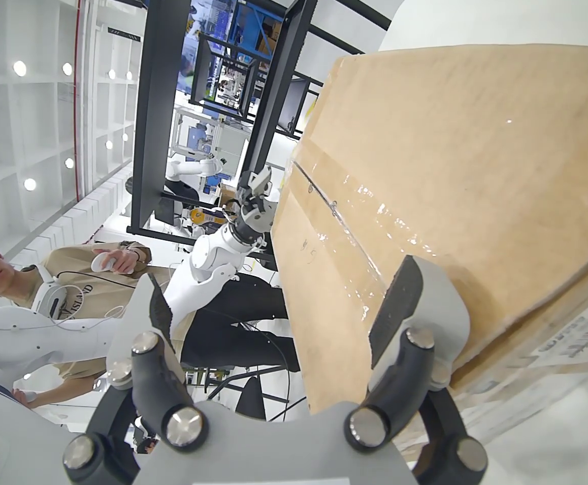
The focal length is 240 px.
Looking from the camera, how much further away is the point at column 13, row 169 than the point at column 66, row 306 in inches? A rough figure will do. Around 116 in.
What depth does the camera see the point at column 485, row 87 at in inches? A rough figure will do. Around 4 in.
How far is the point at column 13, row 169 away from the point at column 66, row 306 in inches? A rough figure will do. Around 200 in.
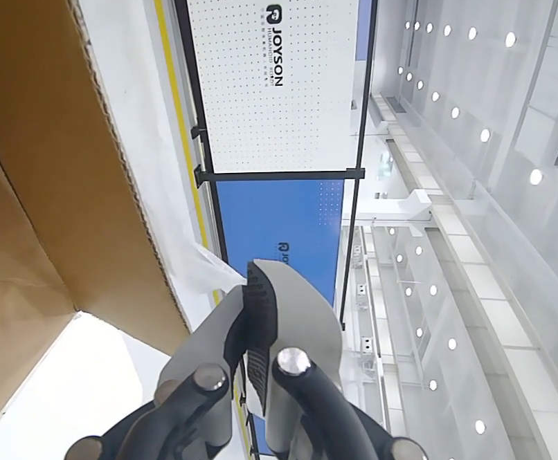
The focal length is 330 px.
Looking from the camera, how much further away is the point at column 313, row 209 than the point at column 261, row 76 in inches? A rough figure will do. Around 15 in.
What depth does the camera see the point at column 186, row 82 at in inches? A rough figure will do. Around 88 in.
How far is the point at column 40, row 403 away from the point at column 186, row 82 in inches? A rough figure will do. Around 87 in.
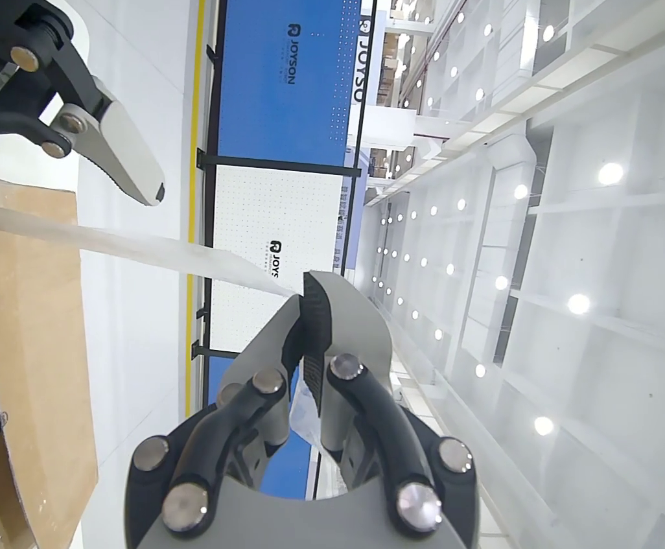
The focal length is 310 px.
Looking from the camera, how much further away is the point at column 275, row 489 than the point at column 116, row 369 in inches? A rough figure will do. Around 37 in.
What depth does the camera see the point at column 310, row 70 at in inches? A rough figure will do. Around 84 in.
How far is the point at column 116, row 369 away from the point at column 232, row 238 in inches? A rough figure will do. Around 45 in.
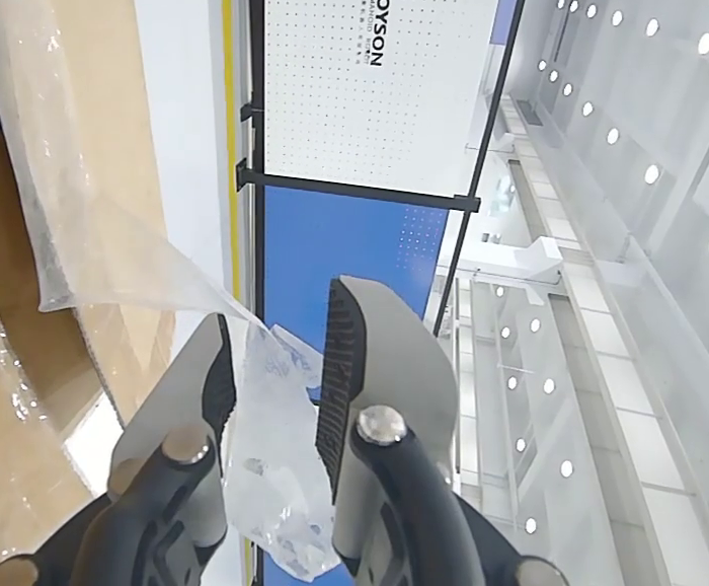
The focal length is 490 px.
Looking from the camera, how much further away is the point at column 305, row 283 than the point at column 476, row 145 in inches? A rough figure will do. Around 19 in.
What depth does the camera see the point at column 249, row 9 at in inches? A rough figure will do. Around 85 in.
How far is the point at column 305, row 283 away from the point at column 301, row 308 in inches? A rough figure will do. Around 7 in.
